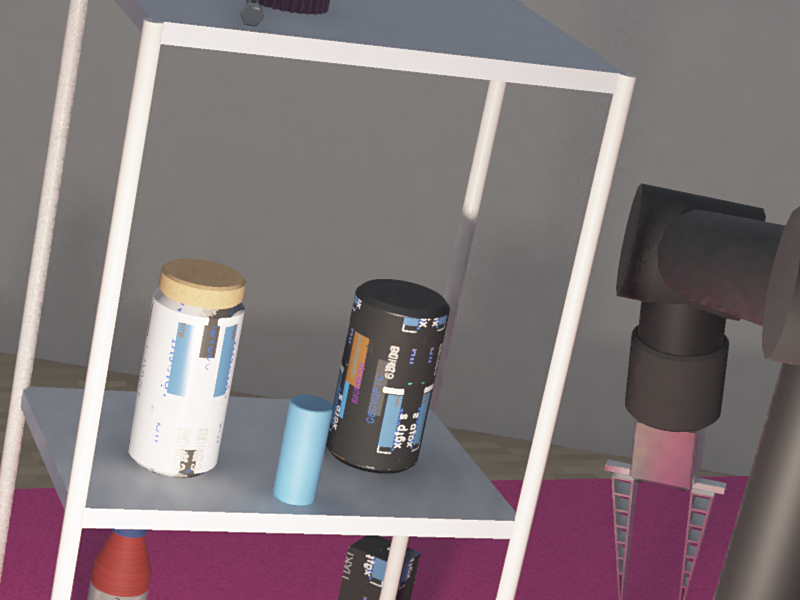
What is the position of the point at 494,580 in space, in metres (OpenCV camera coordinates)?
(0.092, 0.274, 2.184)

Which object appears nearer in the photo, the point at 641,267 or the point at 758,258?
the point at 758,258

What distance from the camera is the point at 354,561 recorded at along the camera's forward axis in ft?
5.848

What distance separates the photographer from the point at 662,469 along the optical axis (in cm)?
172.3

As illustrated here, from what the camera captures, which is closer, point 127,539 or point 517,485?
point 127,539

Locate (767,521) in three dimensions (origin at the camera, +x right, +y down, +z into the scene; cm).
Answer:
(20.8, 12.6, 126.7)

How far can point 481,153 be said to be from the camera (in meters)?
1.608

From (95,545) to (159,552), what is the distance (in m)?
0.060

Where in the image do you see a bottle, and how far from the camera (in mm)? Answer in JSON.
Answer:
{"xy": [121, 567], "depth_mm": 1801}

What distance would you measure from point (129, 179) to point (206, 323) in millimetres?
142

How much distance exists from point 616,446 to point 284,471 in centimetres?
282.9

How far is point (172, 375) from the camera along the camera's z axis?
1.440 metres

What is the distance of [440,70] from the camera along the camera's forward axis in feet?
4.487

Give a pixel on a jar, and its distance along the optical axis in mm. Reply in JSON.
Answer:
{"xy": [187, 368], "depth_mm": 1437}

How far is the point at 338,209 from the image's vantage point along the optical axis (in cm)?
406.6

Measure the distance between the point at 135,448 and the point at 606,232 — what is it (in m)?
2.698

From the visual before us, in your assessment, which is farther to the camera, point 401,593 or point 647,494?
point 647,494

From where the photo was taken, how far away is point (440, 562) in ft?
7.213

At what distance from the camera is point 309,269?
4102mm
